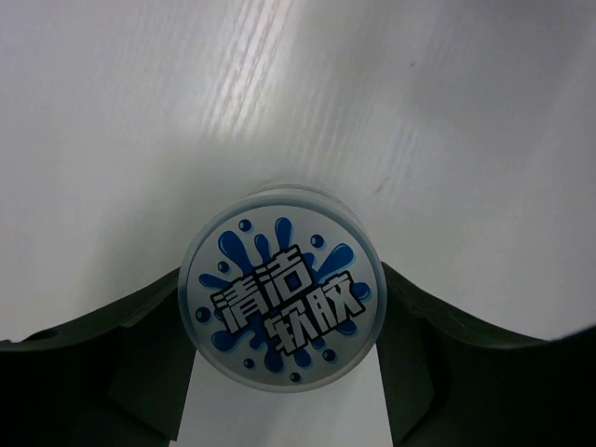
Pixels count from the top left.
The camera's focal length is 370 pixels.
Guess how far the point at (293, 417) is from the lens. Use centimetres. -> Estimated at 20.0 centimetres.
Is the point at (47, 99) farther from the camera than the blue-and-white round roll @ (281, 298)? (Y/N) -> Y
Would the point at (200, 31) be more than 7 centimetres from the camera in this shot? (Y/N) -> Y
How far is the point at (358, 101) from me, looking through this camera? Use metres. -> Close to 0.176 metres.
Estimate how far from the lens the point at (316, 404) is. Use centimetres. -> Somewhere near 20.1 centimetres.
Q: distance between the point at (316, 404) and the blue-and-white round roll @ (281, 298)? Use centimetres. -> About 12.4 centimetres, straight-line.
